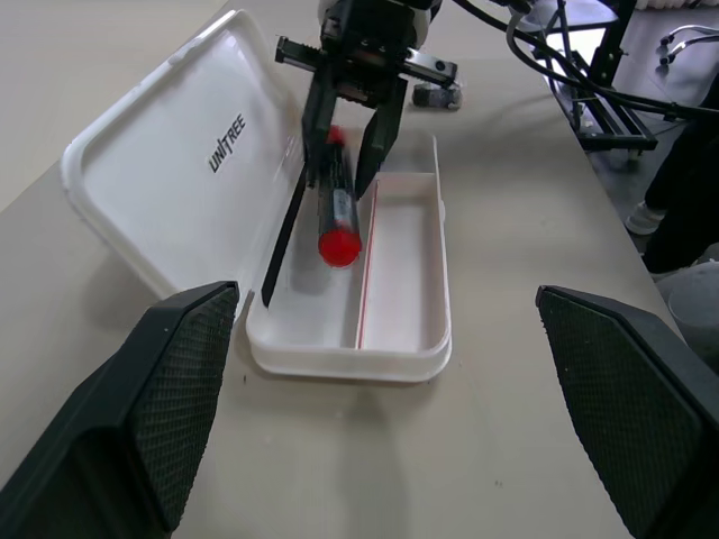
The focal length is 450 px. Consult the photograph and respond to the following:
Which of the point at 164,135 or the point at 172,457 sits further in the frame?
the point at 164,135

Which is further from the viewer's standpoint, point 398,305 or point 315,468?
point 398,305

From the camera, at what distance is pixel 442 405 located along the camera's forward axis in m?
0.166

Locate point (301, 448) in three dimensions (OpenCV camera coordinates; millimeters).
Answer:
(-20, 63, 158)

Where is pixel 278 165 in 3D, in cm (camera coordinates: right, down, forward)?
(-4.3, -5.7, 23.5)

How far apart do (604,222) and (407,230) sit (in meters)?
0.112

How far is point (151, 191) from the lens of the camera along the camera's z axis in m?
0.153

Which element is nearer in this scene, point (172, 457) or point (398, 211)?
point (172, 457)

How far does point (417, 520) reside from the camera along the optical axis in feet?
0.446

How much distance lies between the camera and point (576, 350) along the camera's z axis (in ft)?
0.283

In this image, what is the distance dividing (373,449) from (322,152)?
15.4 centimetres

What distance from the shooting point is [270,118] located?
9.37 inches

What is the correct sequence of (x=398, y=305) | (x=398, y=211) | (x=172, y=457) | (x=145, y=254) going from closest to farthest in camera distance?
(x=172, y=457) → (x=145, y=254) → (x=398, y=305) → (x=398, y=211)

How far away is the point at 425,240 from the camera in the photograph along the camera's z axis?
0.238 m

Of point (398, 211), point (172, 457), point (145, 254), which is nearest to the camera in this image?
point (172, 457)

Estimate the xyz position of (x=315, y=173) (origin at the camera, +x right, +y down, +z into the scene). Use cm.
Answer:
(-2.3, -5.4, 24.0)

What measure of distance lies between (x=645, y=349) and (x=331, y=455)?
11.5cm

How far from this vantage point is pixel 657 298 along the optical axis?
0.663 feet

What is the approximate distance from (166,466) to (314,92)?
0.678 feet

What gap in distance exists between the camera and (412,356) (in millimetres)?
165

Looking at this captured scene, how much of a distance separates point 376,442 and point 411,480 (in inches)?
0.70

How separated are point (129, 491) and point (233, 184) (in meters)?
0.154

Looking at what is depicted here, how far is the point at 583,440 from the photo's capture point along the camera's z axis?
8.2 centimetres
